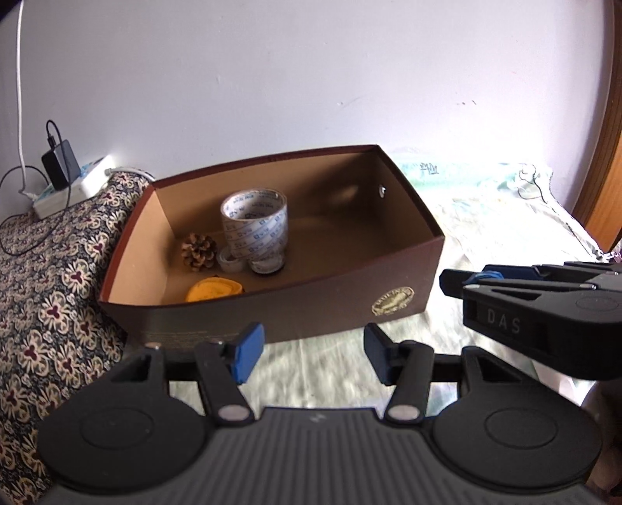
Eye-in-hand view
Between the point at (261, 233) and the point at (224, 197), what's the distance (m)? around 0.103 m
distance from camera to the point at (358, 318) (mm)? around 277 mm
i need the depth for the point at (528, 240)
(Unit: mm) around 372 mm
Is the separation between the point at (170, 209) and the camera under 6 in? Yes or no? no
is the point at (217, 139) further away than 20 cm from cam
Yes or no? yes
